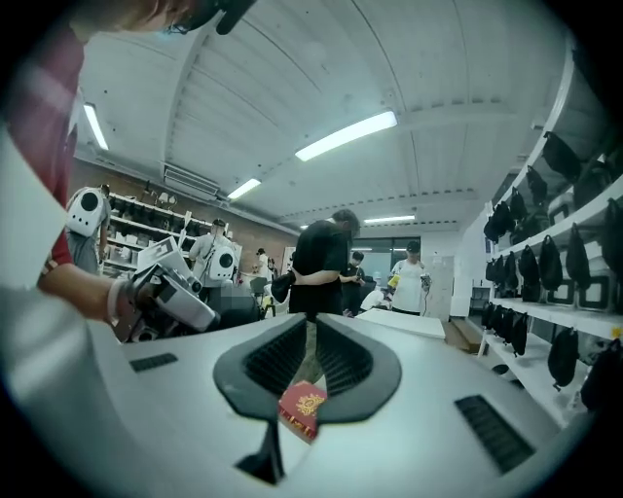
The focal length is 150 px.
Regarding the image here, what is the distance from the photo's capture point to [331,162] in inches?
88.56

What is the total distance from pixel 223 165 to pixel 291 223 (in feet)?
9.874

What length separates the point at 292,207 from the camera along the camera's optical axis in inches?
170.19

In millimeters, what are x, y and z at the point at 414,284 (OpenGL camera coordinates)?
(1324, -536, -1624)

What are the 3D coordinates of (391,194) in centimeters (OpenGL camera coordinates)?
(171.9, 104.1, -281.6)

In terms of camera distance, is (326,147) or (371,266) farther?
(371,266)

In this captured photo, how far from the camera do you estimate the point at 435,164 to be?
5.599 ft

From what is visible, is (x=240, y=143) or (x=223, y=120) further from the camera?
(x=240, y=143)

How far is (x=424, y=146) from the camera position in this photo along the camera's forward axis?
4.823ft

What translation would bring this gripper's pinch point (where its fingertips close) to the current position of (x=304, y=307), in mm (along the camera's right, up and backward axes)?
(-38, -377, -815)

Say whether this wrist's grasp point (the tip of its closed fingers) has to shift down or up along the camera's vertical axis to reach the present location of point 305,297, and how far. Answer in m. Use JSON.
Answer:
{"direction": "down", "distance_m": 0.304}

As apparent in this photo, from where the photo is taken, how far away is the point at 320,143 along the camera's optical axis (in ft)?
4.759

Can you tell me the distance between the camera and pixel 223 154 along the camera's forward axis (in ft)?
7.127

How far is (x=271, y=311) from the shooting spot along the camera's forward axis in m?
2.013

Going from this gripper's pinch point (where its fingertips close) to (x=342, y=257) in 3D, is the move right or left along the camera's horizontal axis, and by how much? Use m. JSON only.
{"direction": "right", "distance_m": 0.187}

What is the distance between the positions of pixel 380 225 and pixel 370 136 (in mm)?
3472

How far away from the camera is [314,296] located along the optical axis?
90.7 cm

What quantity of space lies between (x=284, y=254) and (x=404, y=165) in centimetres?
463.7

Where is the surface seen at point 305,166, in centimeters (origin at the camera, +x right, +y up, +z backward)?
(-10.3, 134.8, -243.1)

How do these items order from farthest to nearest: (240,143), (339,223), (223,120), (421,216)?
(421,216), (240,143), (223,120), (339,223)

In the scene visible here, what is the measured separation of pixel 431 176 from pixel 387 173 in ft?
2.604

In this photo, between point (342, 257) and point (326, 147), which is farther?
point (326, 147)

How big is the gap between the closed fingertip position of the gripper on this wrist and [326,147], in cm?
181.4

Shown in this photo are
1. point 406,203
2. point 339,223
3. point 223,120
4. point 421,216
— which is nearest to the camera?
point 339,223

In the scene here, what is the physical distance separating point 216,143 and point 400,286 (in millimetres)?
3540

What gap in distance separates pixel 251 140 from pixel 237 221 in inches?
114.91

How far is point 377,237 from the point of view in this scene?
15.790ft
